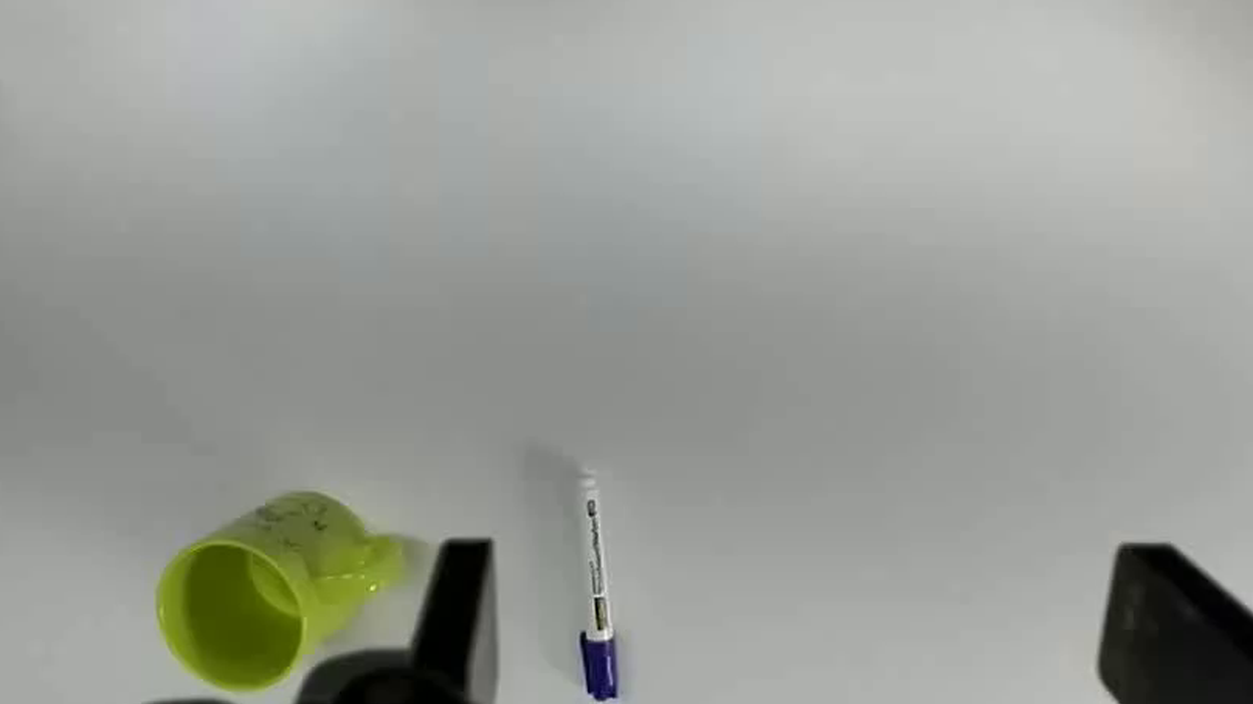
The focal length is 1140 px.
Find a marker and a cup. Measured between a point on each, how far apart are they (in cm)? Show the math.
Marker: at (597, 642), depth ≈ 65.3 cm
Cup: at (273, 616), depth ≈ 66.8 cm
Offset in the image plane ≈ 19.0 cm
Depth offset = 66.8 - 65.3 = 1.5 cm
Distance = sqrt(offset in the image plane^2 + depth offset^2) = sqrt(19.0^2 + 1.5^2) = 19.1 cm
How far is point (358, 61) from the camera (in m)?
0.600
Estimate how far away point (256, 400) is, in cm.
66.4
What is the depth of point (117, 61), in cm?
62.8
